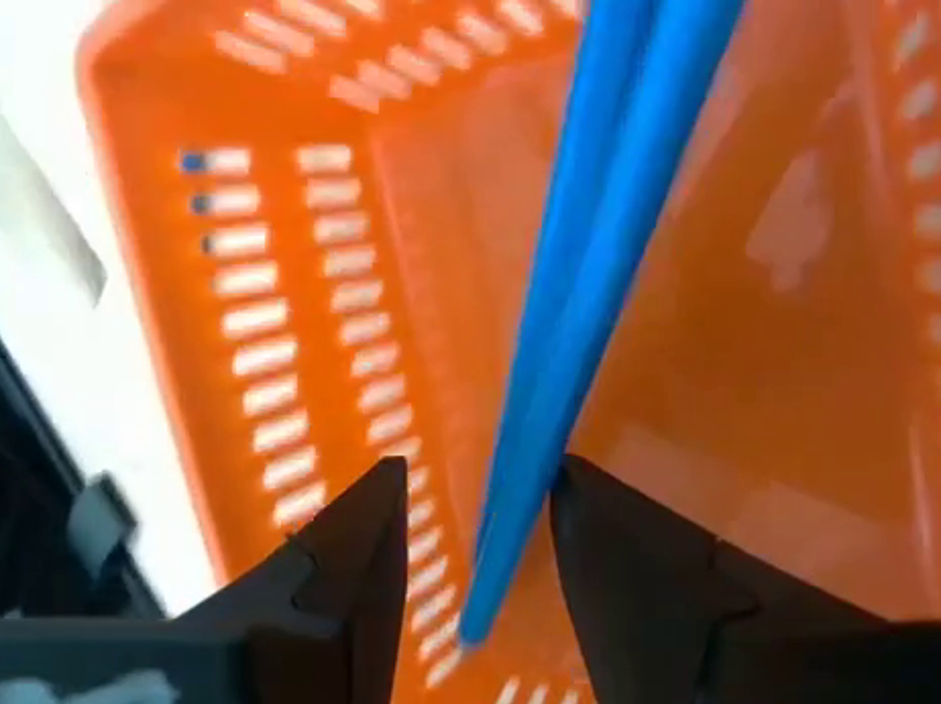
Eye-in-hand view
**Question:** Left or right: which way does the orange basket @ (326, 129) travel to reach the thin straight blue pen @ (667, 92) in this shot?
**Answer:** right

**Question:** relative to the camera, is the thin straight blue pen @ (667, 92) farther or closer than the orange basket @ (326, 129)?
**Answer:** closer

